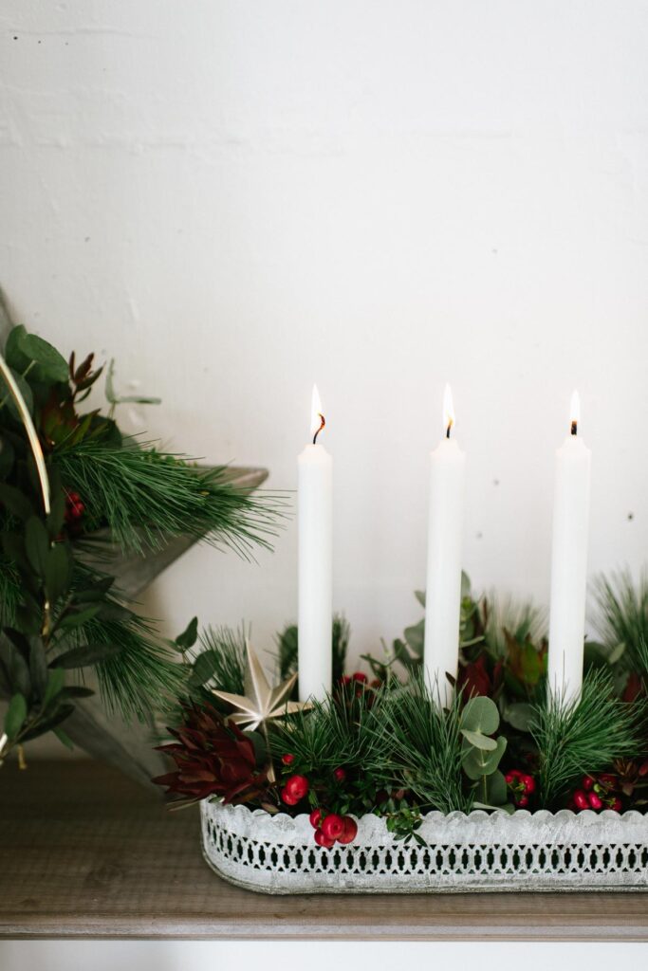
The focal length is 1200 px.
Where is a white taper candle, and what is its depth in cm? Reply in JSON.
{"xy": [444, 559], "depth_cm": 75.5}
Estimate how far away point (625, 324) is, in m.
0.89
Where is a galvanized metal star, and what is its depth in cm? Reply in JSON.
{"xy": [260, 697], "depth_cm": 77.0}
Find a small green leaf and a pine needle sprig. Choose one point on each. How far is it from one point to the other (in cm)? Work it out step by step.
Small green leaf: at (86, 655), depth ~ 69.9 cm
Pine needle sprig: at (164, 497), depth ~ 75.4 cm
Offset across the image ~ 9.9 cm
Depth offset = 75.4 - 69.9 = 5.5 cm
Distance = sqrt(offset across the image**2 + depth offset**2) = sqrt(9.9**2 + 5.5**2) = 11.3 cm
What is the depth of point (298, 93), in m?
0.86
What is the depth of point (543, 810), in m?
0.74
